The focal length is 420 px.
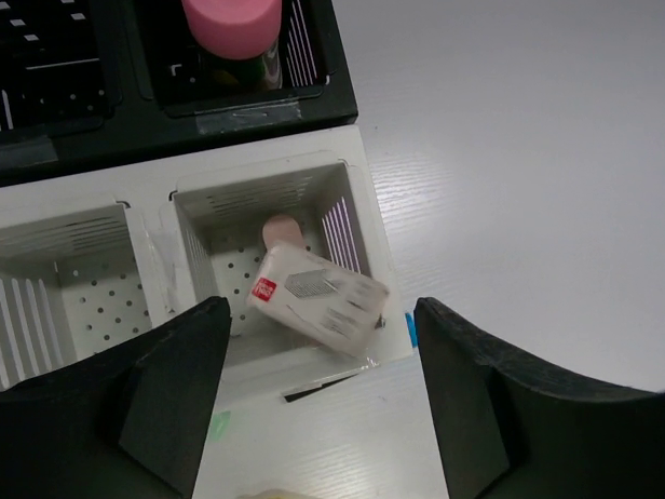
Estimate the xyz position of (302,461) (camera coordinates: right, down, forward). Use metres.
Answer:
(-0.021, 0.150, 0.293)

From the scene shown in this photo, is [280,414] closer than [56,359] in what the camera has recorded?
No

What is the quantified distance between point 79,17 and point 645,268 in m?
0.45

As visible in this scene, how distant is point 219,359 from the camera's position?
5.57 inches

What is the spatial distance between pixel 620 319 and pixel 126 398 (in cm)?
38.9

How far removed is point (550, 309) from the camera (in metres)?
0.34

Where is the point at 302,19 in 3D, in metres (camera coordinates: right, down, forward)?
(-0.014, -0.108, 0.200)

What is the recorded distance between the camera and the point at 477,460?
8.4 centimetres

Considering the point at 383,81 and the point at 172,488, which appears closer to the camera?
the point at 172,488

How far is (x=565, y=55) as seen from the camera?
14.34 inches

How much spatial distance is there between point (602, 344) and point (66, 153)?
39.0 centimetres

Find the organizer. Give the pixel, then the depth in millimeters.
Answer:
(253,179), 179 millimeters

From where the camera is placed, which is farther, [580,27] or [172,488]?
[580,27]

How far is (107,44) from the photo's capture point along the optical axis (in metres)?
0.17

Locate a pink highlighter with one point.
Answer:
(231,21)

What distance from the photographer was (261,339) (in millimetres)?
275

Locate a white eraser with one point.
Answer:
(317, 299)

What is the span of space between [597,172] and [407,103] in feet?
0.58

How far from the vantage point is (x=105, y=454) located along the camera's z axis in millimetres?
73

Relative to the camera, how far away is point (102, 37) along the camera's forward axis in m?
0.17
